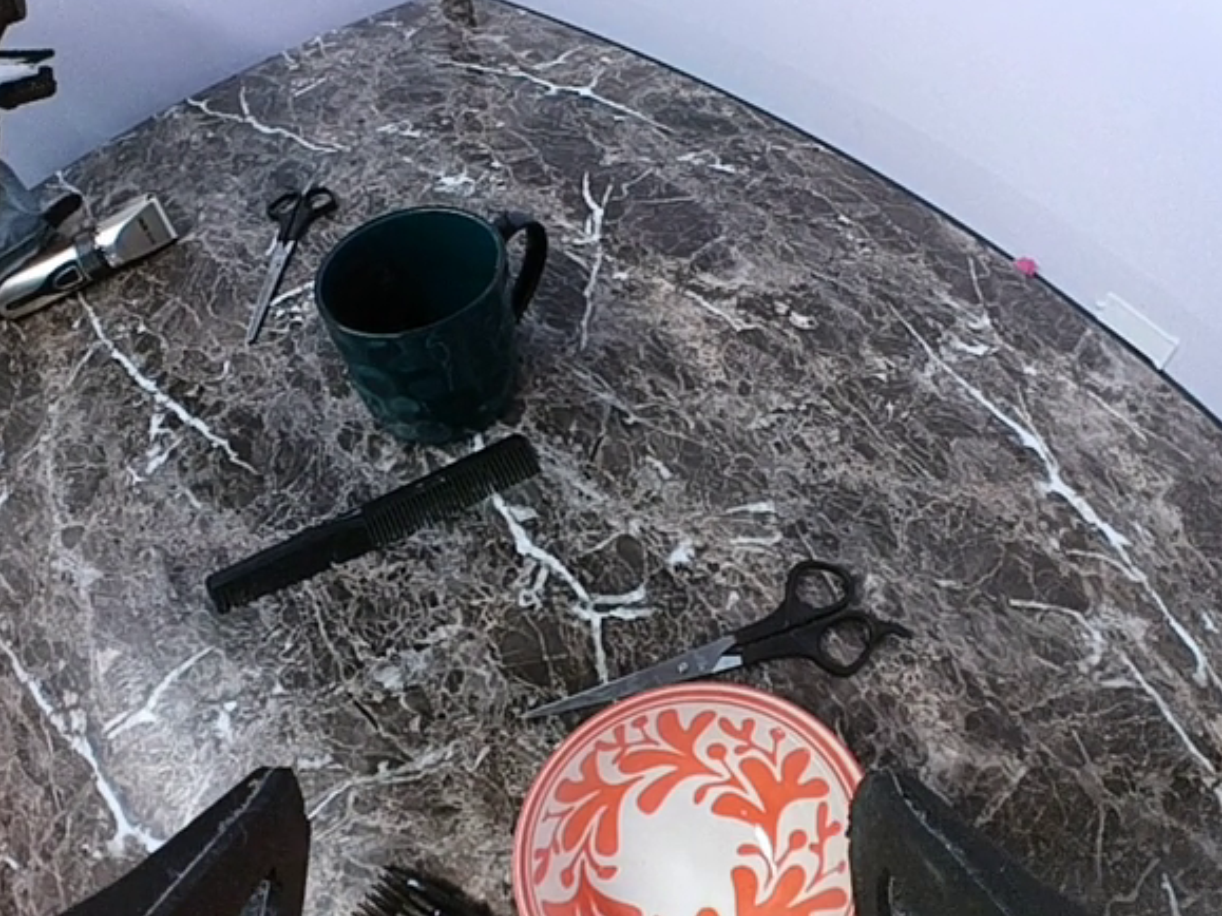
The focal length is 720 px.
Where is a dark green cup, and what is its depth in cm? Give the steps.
Pixel: (418, 300)
Edge pixels: (416, 439), (437, 208)
Size in pixels = sqrt((437 - 416)^2 + (439 - 208)^2) = 232 px
Actual size ≈ 11.3 cm
Distance = focal length * actual size / size in pixels = 720 * 11.3 / 232 = 35.1 cm
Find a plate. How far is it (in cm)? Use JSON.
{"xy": [682, 828], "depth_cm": 23.6}
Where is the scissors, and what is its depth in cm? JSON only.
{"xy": [817, 625], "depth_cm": 28.7}
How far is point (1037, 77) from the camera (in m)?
0.361
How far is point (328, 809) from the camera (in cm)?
25.5
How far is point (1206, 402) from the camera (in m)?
0.366
